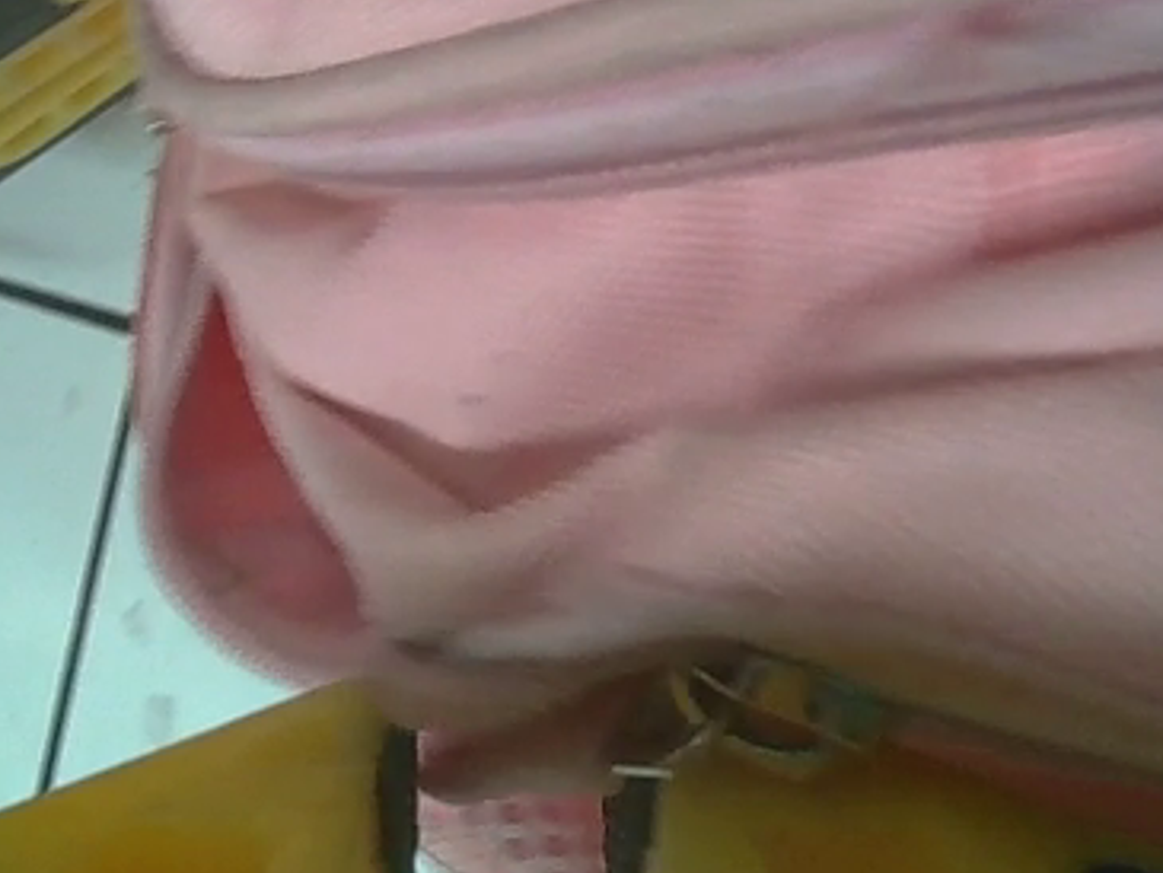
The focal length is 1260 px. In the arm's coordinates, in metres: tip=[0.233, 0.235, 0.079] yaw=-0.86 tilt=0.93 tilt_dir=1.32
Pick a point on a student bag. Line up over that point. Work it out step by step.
Student bag: pixel (804, 358)
Spot straight below the gripper: (511, 742)
Gap right in the image: about 0.029 m
Gap up in the image: about 0.023 m
Image right, in the arm's axes = (cos(yaw), sin(yaw)) = (cos(-0.86), sin(-0.86)) = (0.652, -0.758)
Image up, in the arm's axes = (-sin(yaw), cos(yaw)) = (0.758, 0.652)
Move = gap right * image right + gap up * image up = 0.029 * (0.652, -0.758) + 0.023 * (0.758, 0.652) = (0.036, -0.007) m
Goal = tip + move = (0.233, 0.235) + (0.036, -0.007) = (0.269, 0.228) m
Distance to move = sqrt(0.036^2 + (-0.007)^2) = 0.037 m
Lined up already (within 0.02 m)? 0.037 >= 0.02, so no
